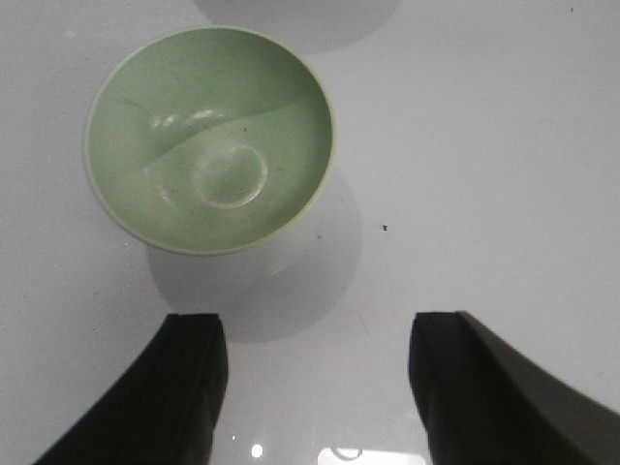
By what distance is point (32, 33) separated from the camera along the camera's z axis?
340mm

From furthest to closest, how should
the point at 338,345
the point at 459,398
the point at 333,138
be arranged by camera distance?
the point at 338,345
the point at 333,138
the point at 459,398

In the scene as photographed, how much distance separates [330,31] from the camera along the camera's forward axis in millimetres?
356

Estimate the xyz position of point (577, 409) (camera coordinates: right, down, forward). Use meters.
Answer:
(0.042, 0.029, 0.075)

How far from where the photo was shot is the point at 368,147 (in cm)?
33.1

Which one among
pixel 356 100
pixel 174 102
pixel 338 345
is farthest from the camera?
pixel 356 100

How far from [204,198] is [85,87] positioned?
0.12 meters

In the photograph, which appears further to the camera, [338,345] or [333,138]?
[338,345]

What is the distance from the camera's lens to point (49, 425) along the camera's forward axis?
0.893 ft

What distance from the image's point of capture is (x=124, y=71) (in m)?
0.28

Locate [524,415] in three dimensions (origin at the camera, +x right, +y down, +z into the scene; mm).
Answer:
(34, 31, 76)

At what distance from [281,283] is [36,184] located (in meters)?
0.17

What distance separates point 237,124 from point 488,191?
0.584 feet

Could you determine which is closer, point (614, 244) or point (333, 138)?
point (333, 138)

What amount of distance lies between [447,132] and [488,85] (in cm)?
5.1

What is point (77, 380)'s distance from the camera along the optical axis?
0.28m

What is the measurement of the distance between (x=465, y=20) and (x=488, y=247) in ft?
0.58

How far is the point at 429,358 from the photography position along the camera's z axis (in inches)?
3.79

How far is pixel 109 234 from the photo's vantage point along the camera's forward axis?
11.95 inches

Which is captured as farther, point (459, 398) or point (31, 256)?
point (31, 256)

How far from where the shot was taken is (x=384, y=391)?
287mm

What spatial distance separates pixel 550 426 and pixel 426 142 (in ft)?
0.92

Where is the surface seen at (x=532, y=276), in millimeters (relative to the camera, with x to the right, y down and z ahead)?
(146, 36, 311)
